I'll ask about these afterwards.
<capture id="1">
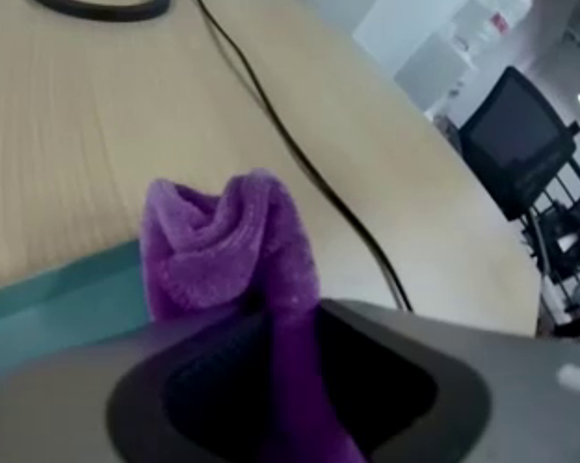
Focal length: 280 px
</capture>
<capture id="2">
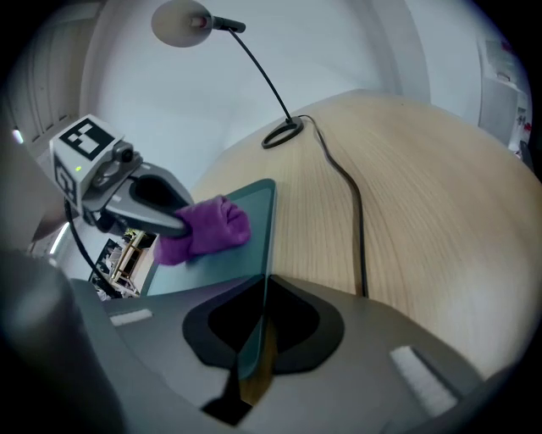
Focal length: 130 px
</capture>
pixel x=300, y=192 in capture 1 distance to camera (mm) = 189
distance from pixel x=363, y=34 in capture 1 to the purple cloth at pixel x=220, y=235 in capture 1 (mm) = 965
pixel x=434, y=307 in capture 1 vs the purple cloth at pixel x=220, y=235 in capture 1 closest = purple cloth at pixel x=220, y=235 in capture 1
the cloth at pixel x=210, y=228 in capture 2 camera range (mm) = 131
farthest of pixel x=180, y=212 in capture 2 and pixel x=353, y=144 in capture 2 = pixel x=353, y=144 in capture 2
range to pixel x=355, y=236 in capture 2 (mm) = 90
